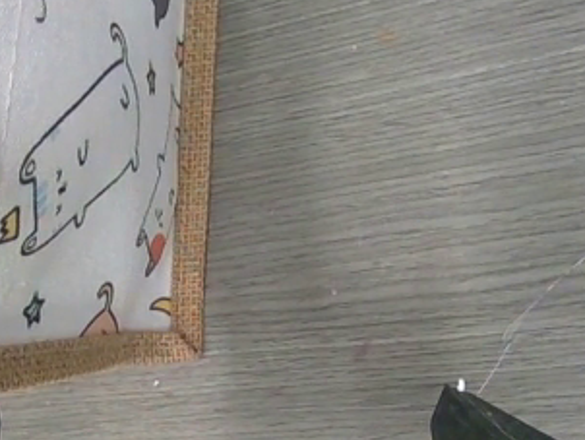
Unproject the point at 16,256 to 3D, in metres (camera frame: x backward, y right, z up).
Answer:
(-0.176, -0.066, -0.009)

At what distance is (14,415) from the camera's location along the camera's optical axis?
0.298m

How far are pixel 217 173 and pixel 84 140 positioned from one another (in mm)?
93

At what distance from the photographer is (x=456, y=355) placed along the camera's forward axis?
26.0 cm

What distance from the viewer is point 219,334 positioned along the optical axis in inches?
11.02

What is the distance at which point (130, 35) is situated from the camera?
0.732 ft

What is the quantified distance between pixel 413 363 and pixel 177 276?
8.9 cm

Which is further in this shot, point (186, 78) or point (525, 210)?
point (186, 78)

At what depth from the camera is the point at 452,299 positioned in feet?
0.859

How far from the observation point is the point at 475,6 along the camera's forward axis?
0.878 ft

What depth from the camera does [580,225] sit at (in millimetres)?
254

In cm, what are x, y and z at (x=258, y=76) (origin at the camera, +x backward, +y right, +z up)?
(-28.4, -1.3, 5.1)

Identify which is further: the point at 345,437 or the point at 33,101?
the point at 345,437

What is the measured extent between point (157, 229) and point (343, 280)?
0.067 metres

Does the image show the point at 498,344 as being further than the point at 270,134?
No

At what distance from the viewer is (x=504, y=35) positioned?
26.5 centimetres

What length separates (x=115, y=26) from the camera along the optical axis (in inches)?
8.39

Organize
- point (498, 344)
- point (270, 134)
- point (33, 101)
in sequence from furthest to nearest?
point (270, 134), point (498, 344), point (33, 101)

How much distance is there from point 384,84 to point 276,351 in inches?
3.97

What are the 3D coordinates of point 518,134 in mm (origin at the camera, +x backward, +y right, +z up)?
(-261, 73, 27)

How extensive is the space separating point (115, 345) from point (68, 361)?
2.7cm

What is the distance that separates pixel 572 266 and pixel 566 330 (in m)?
0.021

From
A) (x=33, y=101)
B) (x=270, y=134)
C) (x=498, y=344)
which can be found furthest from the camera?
(x=270, y=134)
